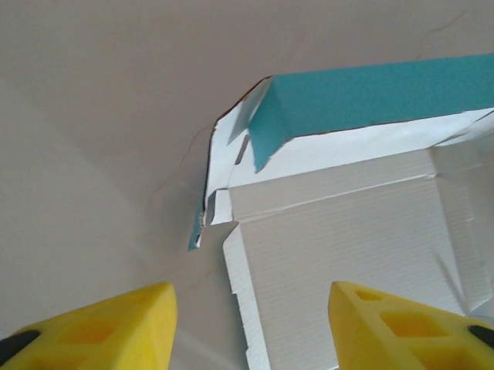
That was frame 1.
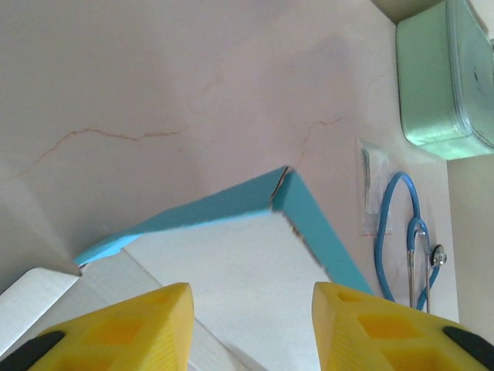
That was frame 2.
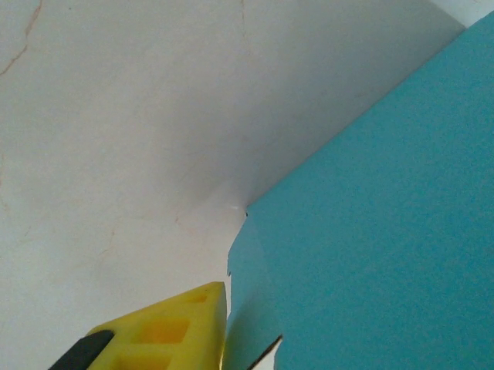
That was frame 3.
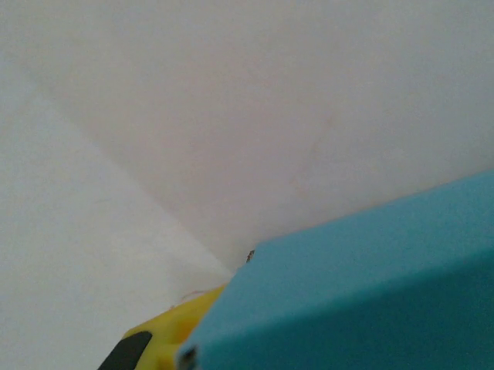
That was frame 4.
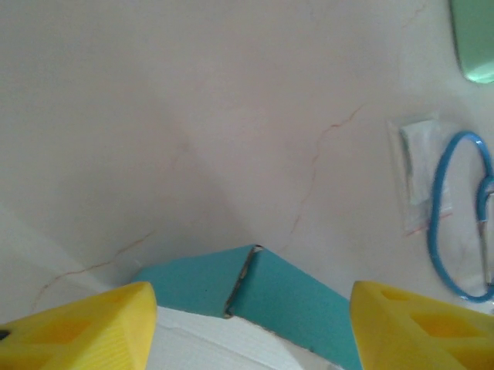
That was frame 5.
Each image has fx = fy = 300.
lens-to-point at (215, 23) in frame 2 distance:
0.259 m
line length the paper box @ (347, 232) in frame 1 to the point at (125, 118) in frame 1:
0.194 m
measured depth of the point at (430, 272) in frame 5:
0.350 m
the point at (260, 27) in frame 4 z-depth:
0.176 m
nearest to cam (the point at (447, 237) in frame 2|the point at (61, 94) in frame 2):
The point at (61, 94) in frame 2
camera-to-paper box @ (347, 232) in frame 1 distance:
0.250 m
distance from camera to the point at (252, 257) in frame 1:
0.229 m
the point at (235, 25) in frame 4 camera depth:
0.177 m
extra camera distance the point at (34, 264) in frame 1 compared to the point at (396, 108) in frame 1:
0.076 m
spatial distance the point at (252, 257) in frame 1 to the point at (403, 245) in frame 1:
0.137 m
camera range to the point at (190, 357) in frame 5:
0.222 m
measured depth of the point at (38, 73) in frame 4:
0.178 m
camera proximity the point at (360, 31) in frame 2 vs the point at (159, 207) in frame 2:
The point at (159, 207) in frame 2
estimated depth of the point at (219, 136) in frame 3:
0.197 m
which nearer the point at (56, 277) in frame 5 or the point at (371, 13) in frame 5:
The point at (56, 277) in frame 5
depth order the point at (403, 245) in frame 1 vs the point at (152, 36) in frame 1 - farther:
The point at (403, 245) in frame 1
